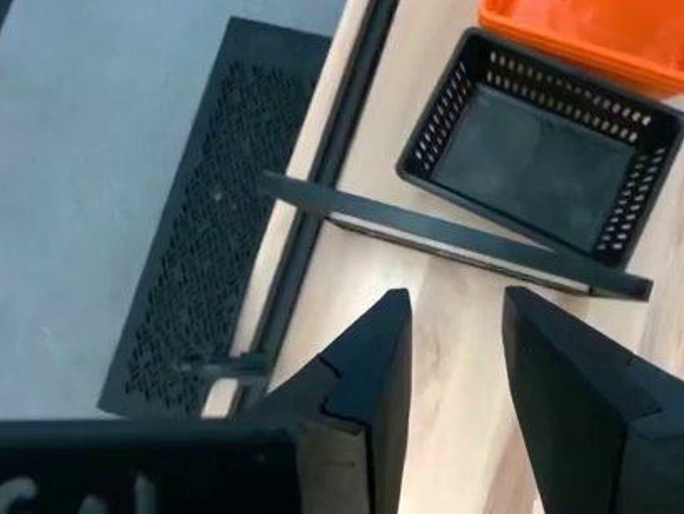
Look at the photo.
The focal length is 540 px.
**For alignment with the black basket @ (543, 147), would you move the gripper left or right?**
From what I can see, right.

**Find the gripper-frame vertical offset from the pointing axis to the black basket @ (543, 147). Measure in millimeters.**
Move the gripper 32 millimeters down.

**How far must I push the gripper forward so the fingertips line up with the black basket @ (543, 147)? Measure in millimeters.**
About 299 millimeters.

